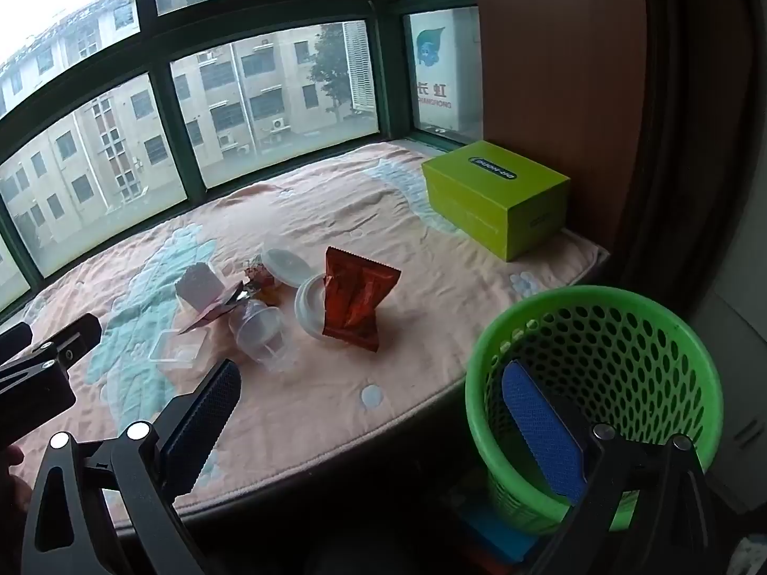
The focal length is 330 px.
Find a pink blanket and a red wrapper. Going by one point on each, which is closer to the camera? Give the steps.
Pink blanket: pixel (361, 201), depth ~ 62.2 cm
Red wrapper: pixel (358, 283), depth ~ 34.8 cm
Comparison: 34.8 < 62.2
Closer: red wrapper
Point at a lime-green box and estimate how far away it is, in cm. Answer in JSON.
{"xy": [505, 199], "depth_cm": 38.6}
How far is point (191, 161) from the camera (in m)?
0.711
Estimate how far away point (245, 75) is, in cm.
68.7
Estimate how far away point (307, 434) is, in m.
0.272
